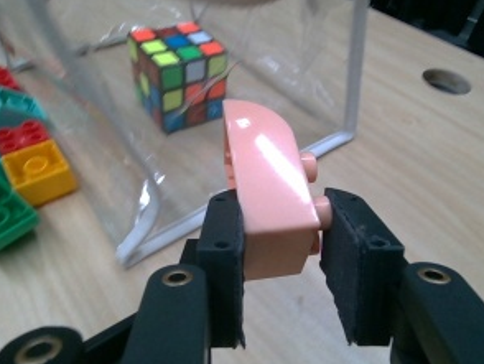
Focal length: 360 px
the puzzle cube at x=176, y=55 depth estimate: 24.9 cm
estimated width of the puzzle cube at x=176, y=55: 7.1 cm
